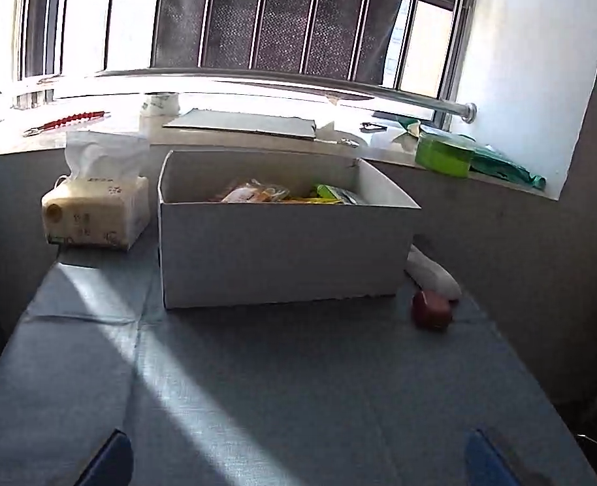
Prompt: Which is closest to the camera between the white box @ (x=283, y=248) and the table @ (x=283, y=405)? Tell me briefly.
Response: The table, by the look of it.

Prompt: Which is closest to the camera between the spot at pixel (x=354, y=233) and the spot at pixel (x=436, y=231)? Tell me briefly.
Response: The spot at pixel (x=354, y=233), by the look of it.

Prompt: Which is closest to the camera between the spot at pixel (x=374, y=438) and the spot at pixel (x=365, y=210)? Tell me briefly.
Response: The spot at pixel (x=374, y=438), by the look of it.

Prompt: Which is closest to the camera between the spot at pixel (x=522, y=265) and the spot at pixel (x=299, y=16)? Tell me briefly.
Response: The spot at pixel (x=522, y=265), by the look of it.

Prompt: At what distance from the camera does the spot at pixel (x=541, y=323) appear, in cm? Answer in a sentence.
Response: It's roughly 86.5 cm from the lens.

Prompt: The table @ (x=283, y=405) is how far from the spot at pixel (x=354, y=233), in cm? Answer in a sentence.
Response: That's roughly 20.3 cm.

Prompt: distance between the white box @ (x=283, y=248) and the spot at pixel (x=374, y=438), in cm? Tell me briefly.
Response: Roughly 21.1 cm.

